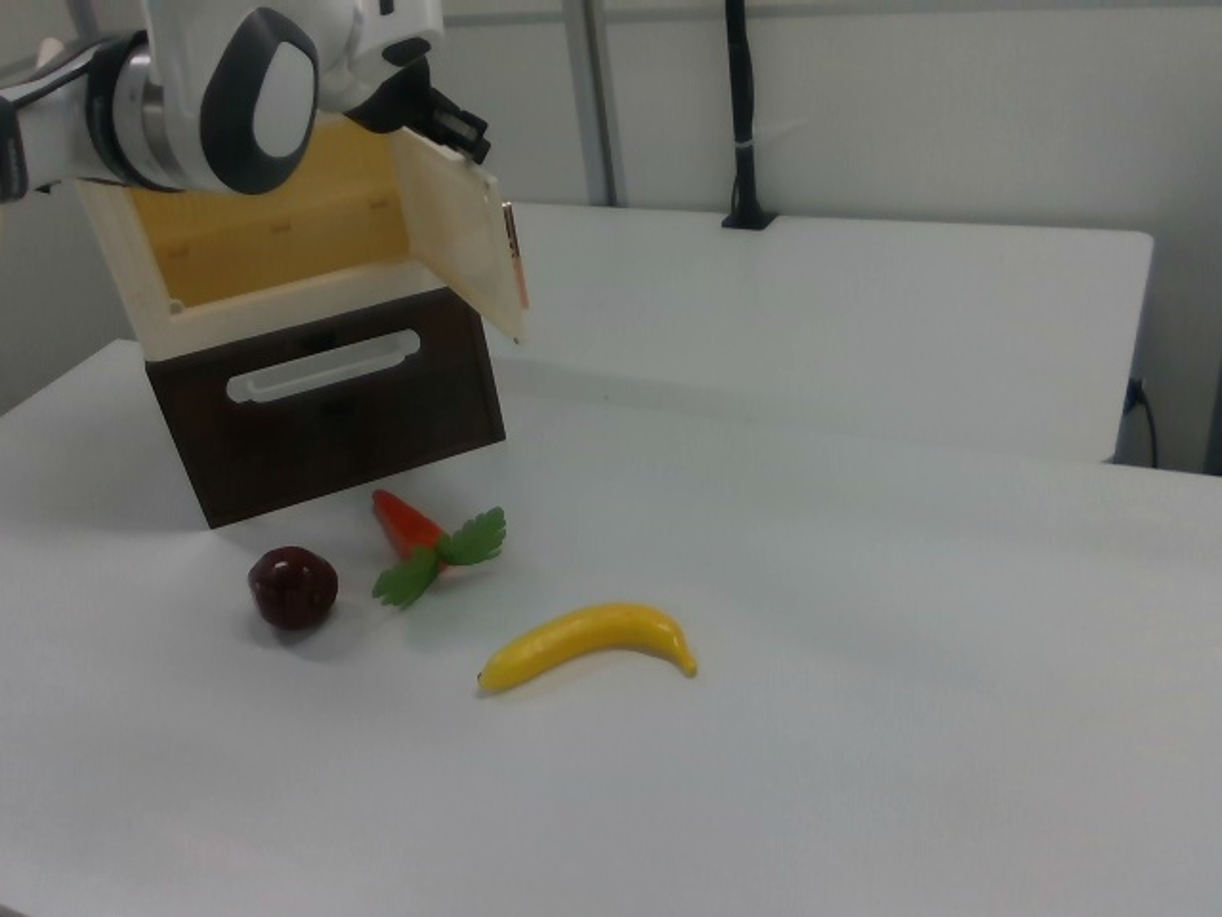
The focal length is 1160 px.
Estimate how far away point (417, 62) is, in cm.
86.5
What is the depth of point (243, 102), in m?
0.707
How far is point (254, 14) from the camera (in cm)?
71.5
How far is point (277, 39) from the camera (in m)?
0.718
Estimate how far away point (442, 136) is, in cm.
94.3
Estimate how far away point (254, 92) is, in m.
0.709
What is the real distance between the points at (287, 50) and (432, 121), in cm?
18.2
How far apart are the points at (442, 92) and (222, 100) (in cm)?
24.6
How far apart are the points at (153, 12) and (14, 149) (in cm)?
12.0
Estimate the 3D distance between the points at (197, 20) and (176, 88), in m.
0.043
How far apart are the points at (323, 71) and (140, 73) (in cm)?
12.1
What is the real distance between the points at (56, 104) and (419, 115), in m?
0.256
